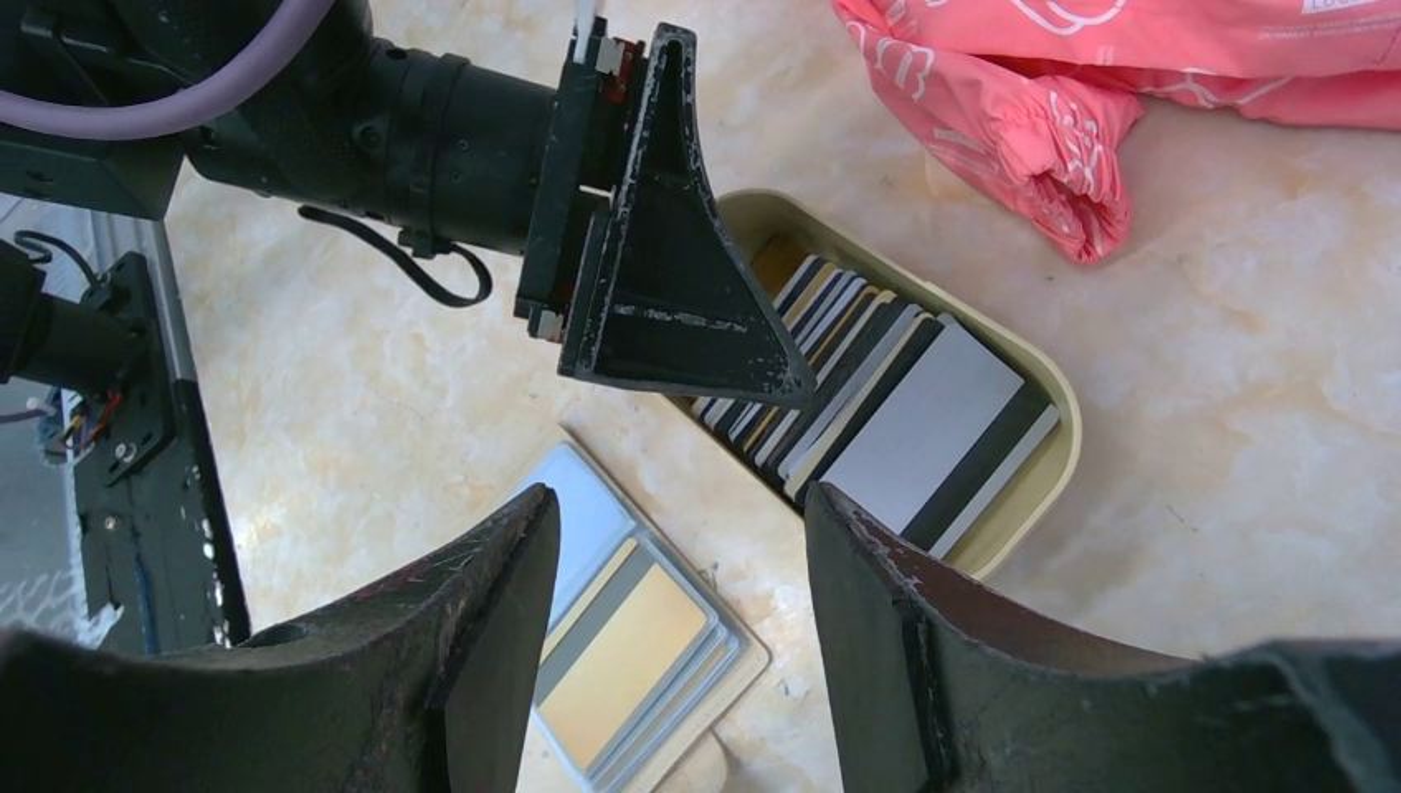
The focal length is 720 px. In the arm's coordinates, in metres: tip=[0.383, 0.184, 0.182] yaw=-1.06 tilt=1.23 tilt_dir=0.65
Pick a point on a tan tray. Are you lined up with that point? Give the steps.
Tan tray: pixel (760, 215)
Where the gripper would land if lowered vertically: (838, 574)
Error right in the picture ≈ -0.017 m
Error up in the picture ≈ 0.154 m
Picture right, in the arm's axes = (cos(yaw), sin(yaw)) = (cos(-1.06), sin(-1.06)) = (0.489, -0.872)
Picture up, in the arm's axes = (-sin(yaw), cos(yaw)) = (0.872, 0.489)
Move = error right * picture right + error up * picture up = -0.017 * (0.489, -0.872) + 0.154 * (0.872, 0.489) = (0.126, 0.090) m
Target = tip + move = (0.383, 0.184) + (0.126, 0.090) = (0.509, 0.274) m
Length of the move = sqrt(0.126^2 + 0.090^2) = 0.155 m
Lined up (within 0.02 m)? 0.155 >= 0.02, so no
